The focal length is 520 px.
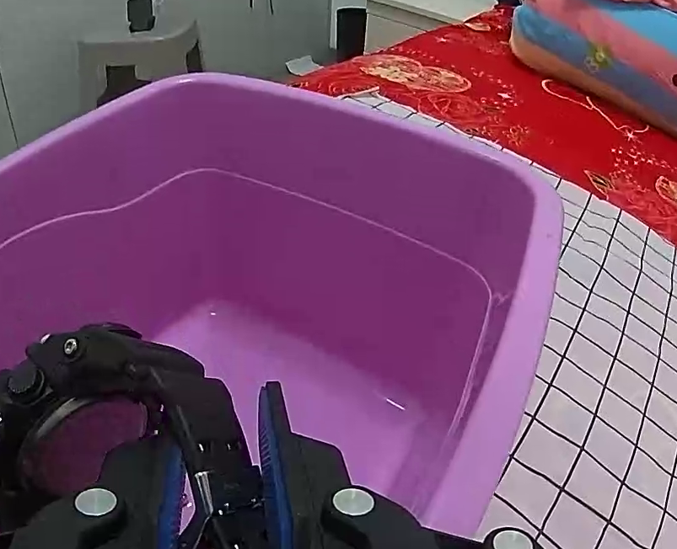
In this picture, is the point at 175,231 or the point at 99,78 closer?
the point at 175,231

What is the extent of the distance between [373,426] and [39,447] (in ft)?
0.88

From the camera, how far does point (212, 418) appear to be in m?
0.11

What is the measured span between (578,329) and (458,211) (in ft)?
0.82

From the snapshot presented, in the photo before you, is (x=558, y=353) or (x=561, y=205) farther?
(x=558, y=353)

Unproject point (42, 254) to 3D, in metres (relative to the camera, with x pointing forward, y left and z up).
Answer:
(0.251, 0.161, 0.012)

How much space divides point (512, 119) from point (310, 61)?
165.8 cm

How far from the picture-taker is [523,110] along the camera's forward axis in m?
0.83

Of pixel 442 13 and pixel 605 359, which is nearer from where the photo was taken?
pixel 605 359

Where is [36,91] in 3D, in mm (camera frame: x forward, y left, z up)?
(1285, 874, 565)

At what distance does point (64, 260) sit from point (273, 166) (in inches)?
5.55

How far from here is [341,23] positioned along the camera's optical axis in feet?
6.52

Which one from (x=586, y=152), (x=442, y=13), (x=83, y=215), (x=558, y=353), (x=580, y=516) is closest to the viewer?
(x=83, y=215)

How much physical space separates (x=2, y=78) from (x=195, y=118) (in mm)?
1292

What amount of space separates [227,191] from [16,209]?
5.78 inches

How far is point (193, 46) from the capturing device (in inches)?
48.50

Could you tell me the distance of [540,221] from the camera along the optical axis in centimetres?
21.6

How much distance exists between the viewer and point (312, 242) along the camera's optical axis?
33.4cm

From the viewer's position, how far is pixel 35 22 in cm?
116.6

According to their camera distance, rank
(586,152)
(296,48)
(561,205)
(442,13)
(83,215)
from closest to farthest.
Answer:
(561,205)
(83,215)
(586,152)
(442,13)
(296,48)

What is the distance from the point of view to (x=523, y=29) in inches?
37.61

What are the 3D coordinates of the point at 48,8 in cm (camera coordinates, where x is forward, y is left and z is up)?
(117.7, 79.1, 78.7)

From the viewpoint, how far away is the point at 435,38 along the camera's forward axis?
1.11 meters
